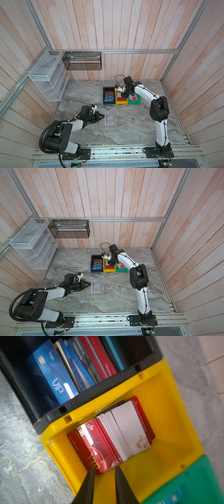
[INFO] sensor-to-blue VIP card @ (57, 379) distance: 13.7 cm
[INFO] pixel (148, 426) or the red VIP card @ (92, 452) farther away: Pixel (148, 426)
[INFO] nearest pick (pixel (187, 428), pixel (33, 475)): Pixel (187, 428)
[INFO] pixel (11, 408) z-depth: 14.1 cm
[INFO] pixel (49, 450) ↔ the blue VIP card @ (57, 379) distance: 9.8 cm
[INFO] sensor-to-pixel (82, 476) distance: 13.8 cm
[INFO] lens-to-pixel (43, 349) distance: 13.1 cm
[INFO] pixel (49, 450) distance from viewpoint: 12.3 cm
